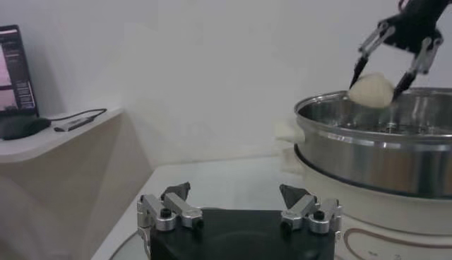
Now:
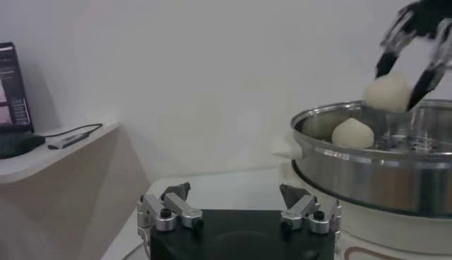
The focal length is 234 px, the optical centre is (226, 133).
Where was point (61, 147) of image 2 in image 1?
[67, 130]
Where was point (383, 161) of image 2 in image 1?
[385, 143]
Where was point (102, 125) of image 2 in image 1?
[106, 110]
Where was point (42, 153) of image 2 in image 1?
[48, 135]
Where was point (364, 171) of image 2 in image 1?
[366, 153]
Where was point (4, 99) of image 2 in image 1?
[9, 83]
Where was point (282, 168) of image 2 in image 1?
[285, 154]
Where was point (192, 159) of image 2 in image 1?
[195, 146]
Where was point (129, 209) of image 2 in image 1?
[131, 195]
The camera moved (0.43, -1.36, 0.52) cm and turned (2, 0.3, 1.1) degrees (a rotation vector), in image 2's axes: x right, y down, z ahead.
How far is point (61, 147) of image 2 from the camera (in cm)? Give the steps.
Same point in image 1: (67, 130)
Lens distortion: small
Corrected for the turn = (67, 130) rotated by (-2, -0.3, -1.1) degrees = (65, 141)
Parallax in y = 141 - 147 = -6 px, too small to triangulate
Depth: about 48.5 cm
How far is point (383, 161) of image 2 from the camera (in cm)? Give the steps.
Same point in image 1: (385, 143)
Lens distortion: small
Corrected for the turn = (385, 143) rotated by (-2, -0.3, -1.1) degrees = (384, 148)
Parallax in y = 148 - 161 = -13 px
Pixels from centre = 148 - 133 = 15 px
Depth = (focal length * move down - pixels from centre * move ahead) / parallax = (234 * (-1.36) - 15 * 0.52) / (-13) = (-318.24 - 7.8) / (-13) = -326.04 / (-13) = 25.1 cm
